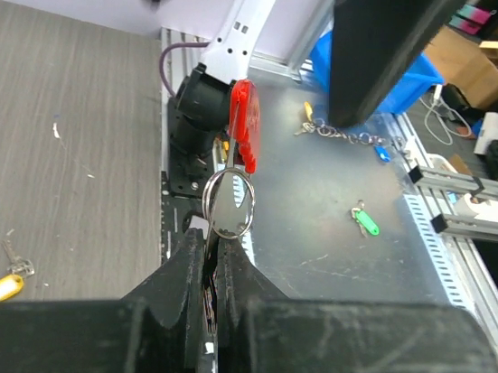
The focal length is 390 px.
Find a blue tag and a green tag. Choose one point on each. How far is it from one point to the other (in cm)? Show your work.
Blue tag: at (380, 150), depth ≈ 78.8 cm
Green tag: at (364, 219), depth ≈ 65.2 cm
Offset in the image plane ≈ 15.6 cm
Depth offset = 78.8 − 65.2 = 13.6 cm
Total distance = √(offset in the image plane² + depth offset²) = √(15.6² + 13.6²) = 20.7 cm
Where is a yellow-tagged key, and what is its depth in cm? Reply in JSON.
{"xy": [7, 285], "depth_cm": 40.5}
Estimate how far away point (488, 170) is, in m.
2.574
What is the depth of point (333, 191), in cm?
67.5
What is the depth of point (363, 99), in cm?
12.8
